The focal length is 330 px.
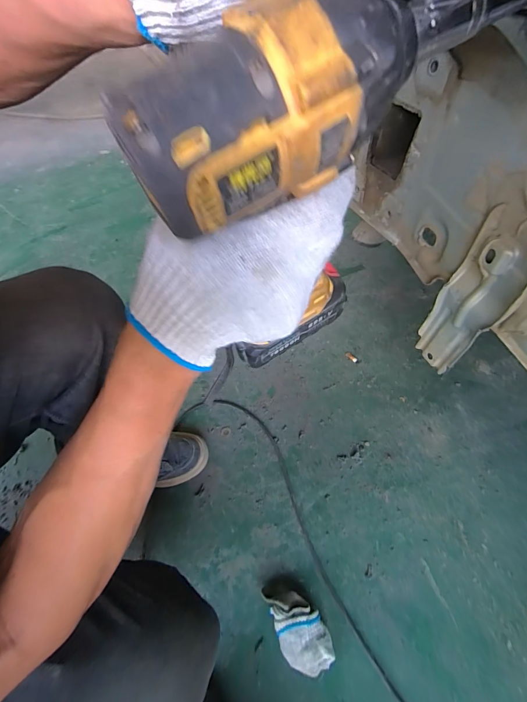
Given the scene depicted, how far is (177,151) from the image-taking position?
0.350 feet

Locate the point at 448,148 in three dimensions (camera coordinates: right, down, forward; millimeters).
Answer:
(184, -202, 325)

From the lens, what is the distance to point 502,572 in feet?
1.77

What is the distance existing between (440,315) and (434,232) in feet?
0.30

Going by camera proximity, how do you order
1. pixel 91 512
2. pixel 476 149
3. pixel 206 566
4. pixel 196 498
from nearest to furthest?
pixel 91 512 → pixel 476 149 → pixel 206 566 → pixel 196 498

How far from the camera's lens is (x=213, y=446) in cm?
70.0

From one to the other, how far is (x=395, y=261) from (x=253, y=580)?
903mm

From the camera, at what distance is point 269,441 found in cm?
69.9

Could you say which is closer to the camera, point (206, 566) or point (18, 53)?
point (18, 53)

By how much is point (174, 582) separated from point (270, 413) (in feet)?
1.27

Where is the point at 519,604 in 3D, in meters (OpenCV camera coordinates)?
(0.405, 0.400, 0.515)

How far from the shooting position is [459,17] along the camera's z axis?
0.465ft

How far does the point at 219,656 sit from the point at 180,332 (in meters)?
0.56

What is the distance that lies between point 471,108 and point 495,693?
2.368 ft

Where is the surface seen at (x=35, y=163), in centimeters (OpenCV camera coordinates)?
(-102.7, -84.4, 146.6)

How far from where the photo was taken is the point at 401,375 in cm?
77.2

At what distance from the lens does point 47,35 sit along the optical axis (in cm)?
18.8

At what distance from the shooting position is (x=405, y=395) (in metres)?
0.74

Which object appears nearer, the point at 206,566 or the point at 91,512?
the point at 91,512

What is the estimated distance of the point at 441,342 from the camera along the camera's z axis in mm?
387

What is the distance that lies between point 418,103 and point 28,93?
0.35 meters

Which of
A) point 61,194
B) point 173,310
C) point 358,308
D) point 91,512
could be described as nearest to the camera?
point 173,310

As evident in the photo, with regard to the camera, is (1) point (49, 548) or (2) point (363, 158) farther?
(2) point (363, 158)
